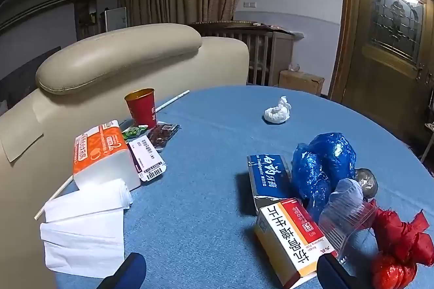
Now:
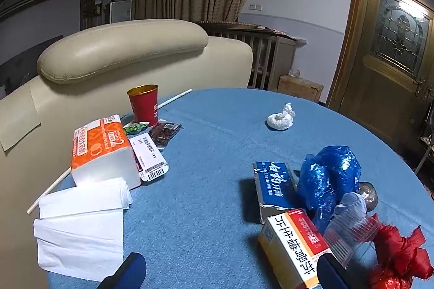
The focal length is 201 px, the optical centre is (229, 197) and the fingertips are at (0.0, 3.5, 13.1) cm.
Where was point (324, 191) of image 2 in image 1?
[317, 178]
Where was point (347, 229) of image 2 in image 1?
[343, 217]
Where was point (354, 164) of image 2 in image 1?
[347, 150]
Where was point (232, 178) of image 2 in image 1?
[229, 173]
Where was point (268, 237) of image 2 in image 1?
[263, 228]
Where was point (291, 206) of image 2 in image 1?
[285, 196]
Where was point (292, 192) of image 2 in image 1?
[287, 182]
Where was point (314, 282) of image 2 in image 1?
[308, 271]
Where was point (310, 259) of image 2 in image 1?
[304, 247]
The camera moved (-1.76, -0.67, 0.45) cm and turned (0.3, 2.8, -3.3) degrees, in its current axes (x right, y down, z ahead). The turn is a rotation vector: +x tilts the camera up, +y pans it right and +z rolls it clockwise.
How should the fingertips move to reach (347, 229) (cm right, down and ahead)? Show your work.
Same point in image 1: (343, 217)
Lens distortion: too large to triangulate
Depth by eye ≈ 17.1 cm
Right of the camera ≈ 11.6 cm
Down from the camera ≈ 3.2 cm
Offset = (right, down, depth) - fingertips = (11.6, 3.2, 17.1) - (0.0, 3.5, 13.1) = (11.6, -0.3, 4.0) cm
Between the fingers? no
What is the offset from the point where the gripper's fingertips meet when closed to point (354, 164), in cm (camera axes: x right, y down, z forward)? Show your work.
Same point in image 1: (347, 150)
Lens distortion: too large to triangulate
Depth by eye ≈ 20.8 cm
Right of the camera ≈ 15.2 cm
Down from the camera ≈ -3.9 cm
Offset = (right, down, depth) - fingertips = (15.2, -3.9, 20.8) - (0.0, 3.5, 13.1) = (15.2, -7.4, 7.7) cm
Between the fingers? no
